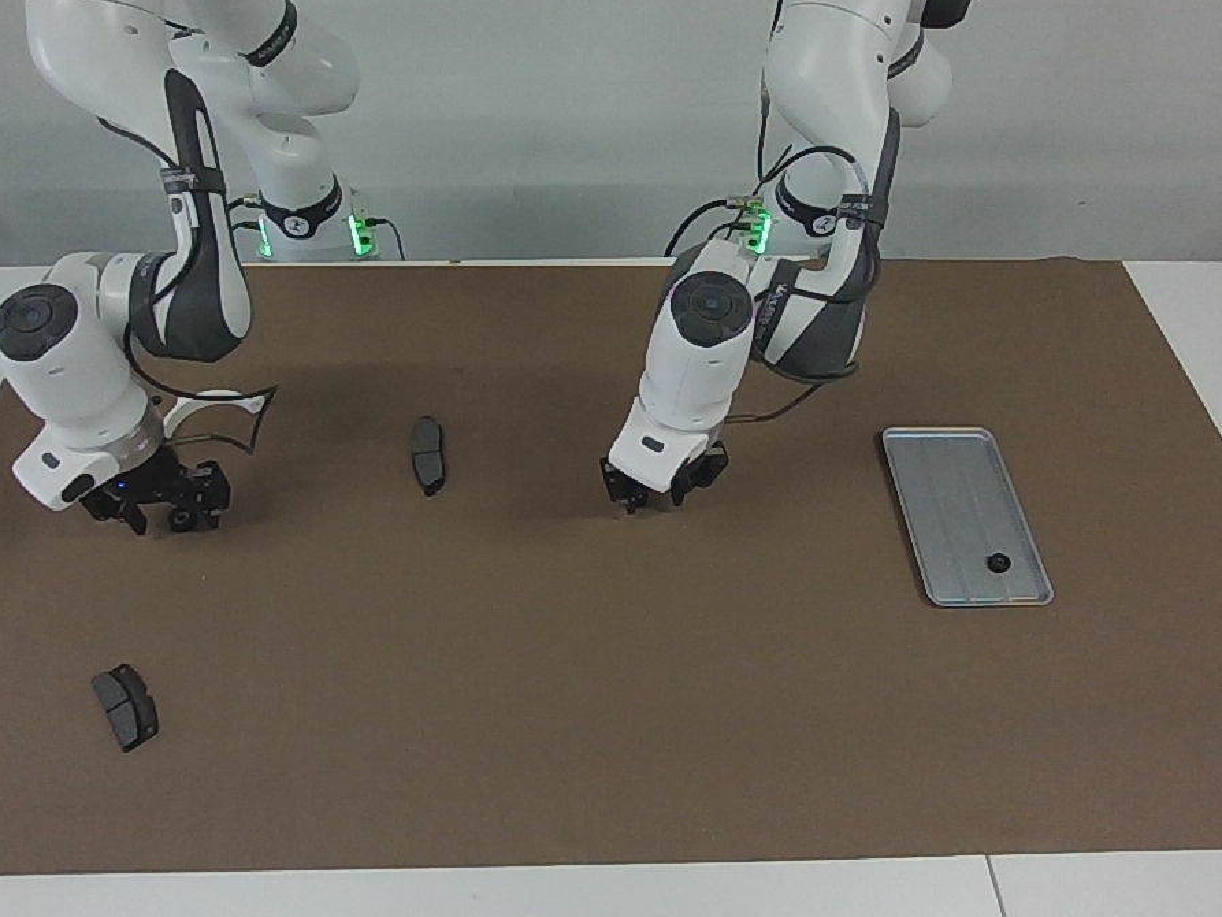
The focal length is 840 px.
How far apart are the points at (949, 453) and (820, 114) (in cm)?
49.8
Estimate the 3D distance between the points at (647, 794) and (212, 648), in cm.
47.8
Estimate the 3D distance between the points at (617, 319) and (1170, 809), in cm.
82.4
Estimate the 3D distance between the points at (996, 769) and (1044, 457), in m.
0.409
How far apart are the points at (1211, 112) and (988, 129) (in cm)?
48.3
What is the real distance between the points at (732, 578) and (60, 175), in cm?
171.9
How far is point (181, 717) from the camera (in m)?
0.850
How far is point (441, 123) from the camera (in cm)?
176.8
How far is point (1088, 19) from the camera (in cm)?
164.2
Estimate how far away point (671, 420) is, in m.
0.767
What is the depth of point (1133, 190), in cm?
199.9
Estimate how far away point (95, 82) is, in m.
0.717
